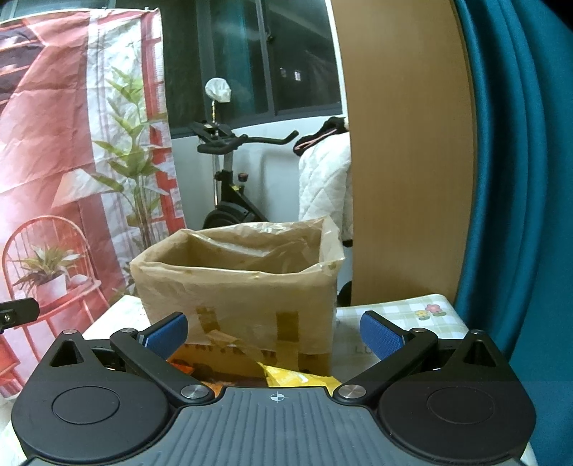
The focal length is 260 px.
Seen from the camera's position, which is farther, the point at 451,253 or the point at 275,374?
the point at 451,253

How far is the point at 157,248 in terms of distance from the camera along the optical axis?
427mm

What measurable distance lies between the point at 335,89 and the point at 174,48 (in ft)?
3.932

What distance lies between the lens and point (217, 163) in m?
1.728

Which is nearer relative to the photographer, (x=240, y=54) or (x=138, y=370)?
(x=138, y=370)

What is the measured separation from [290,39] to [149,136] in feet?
3.362

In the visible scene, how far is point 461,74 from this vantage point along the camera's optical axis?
37.5 cm

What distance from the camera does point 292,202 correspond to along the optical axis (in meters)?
1.511

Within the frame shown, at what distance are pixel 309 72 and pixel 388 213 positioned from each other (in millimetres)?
1120

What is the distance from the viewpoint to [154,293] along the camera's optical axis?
36.6 centimetres

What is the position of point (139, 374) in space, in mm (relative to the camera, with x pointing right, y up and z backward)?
(-39, -36, -65)

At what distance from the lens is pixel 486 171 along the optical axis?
417mm

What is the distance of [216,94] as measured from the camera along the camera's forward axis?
1539mm

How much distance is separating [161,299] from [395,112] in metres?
0.612

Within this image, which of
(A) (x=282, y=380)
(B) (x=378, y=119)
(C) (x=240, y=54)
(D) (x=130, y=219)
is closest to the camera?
(A) (x=282, y=380)

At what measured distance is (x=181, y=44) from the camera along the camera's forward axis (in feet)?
4.701

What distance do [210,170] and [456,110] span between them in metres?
1.555

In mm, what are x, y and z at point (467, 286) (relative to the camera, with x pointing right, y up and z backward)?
(481, -91, -531)

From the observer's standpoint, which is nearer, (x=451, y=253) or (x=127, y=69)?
(x=451, y=253)

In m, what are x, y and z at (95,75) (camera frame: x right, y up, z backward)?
(-0.731, 0.718, -0.738)

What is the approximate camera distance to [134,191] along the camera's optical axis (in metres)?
1.029

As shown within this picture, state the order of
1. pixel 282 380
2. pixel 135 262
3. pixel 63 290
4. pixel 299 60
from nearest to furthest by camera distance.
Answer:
pixel 282 380 → pixel 135 262 → pixel 63 290 → pixel 299 60

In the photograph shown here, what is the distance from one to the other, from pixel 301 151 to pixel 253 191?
2.086ft
